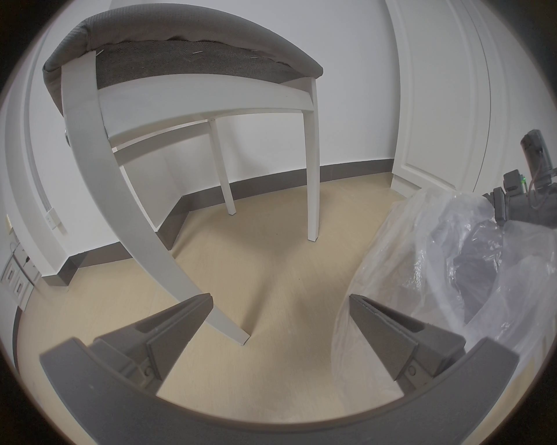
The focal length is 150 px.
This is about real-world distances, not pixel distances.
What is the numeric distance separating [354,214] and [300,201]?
239 millimetres

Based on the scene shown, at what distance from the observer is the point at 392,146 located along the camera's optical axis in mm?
757

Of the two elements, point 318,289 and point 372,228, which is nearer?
point 318,289

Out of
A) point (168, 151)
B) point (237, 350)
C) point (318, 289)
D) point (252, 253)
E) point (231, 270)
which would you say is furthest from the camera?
point (168, 151)

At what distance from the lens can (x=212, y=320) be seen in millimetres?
163

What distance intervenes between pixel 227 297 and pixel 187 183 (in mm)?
572

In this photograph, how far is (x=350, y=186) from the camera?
0.734 meters

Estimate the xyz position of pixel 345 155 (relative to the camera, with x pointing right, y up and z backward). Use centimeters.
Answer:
(37.3, 37.2, -74.4)

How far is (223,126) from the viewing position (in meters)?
0.547

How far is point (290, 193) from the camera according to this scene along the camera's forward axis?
29.08 inches

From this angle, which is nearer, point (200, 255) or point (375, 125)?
point (200, 255)

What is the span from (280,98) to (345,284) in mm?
387

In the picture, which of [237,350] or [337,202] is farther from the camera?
[337,202]

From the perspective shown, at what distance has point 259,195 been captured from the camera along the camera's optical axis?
0.751 metres

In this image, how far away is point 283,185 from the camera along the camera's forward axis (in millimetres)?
766

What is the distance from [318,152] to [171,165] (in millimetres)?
642

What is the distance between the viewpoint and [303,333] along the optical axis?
25.4 cm

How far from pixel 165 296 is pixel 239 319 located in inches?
9.56

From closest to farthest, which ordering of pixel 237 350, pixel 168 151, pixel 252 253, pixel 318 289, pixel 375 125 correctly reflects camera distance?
pixel 237 350 < pixel 318 289 < pixel 252 253 < pixel 168 151 < pixel 375 125

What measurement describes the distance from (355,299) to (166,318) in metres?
0.105

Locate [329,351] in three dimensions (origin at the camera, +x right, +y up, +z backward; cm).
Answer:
(9.4, -24.0, -21.7)

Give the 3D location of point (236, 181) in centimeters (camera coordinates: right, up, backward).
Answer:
(-20.5, 20.0, -69.9)

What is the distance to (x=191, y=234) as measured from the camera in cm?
55.9
